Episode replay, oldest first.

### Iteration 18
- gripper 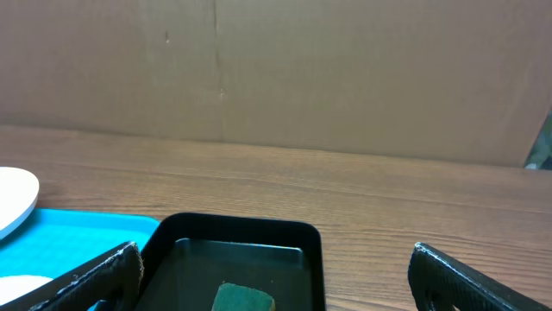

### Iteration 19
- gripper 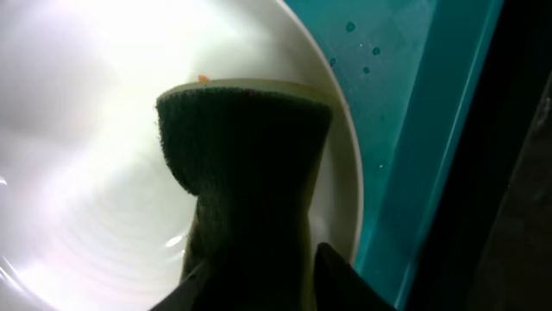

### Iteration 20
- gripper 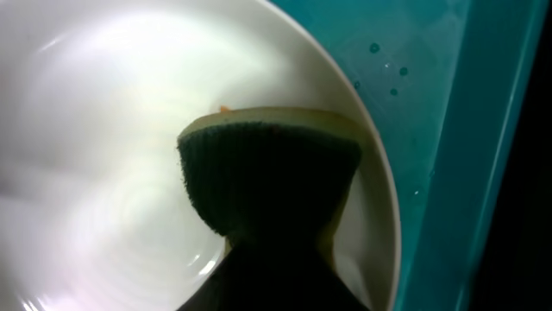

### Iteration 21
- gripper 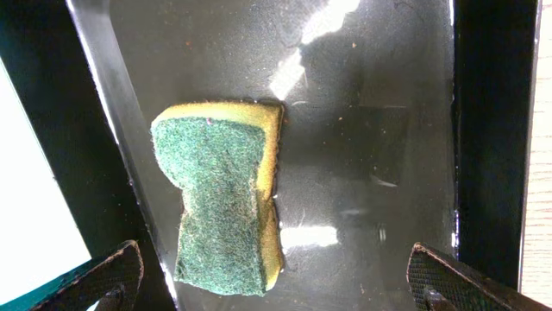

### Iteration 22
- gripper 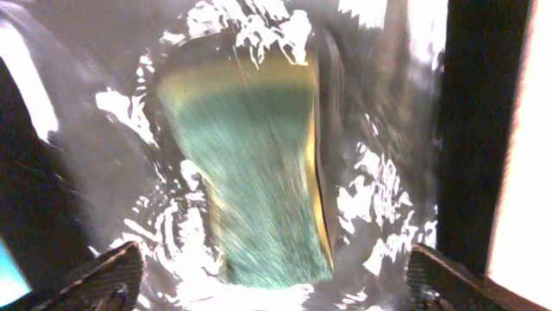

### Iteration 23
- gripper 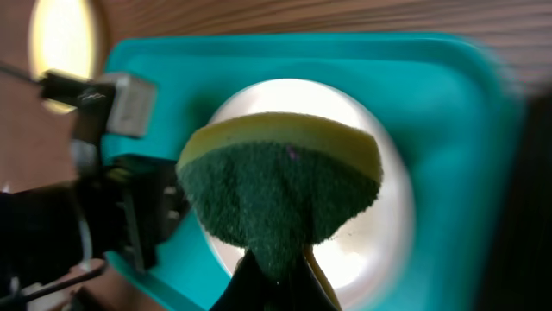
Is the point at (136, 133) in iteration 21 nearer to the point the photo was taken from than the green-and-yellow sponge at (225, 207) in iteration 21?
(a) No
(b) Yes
a
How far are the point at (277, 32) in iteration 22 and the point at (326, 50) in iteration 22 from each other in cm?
2.2 centimetres
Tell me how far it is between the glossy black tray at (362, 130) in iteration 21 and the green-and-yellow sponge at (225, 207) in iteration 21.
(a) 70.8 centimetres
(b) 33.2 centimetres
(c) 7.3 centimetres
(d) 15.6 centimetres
c
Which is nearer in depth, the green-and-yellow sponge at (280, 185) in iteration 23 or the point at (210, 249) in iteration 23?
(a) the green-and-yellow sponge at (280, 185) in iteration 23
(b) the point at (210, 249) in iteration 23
a
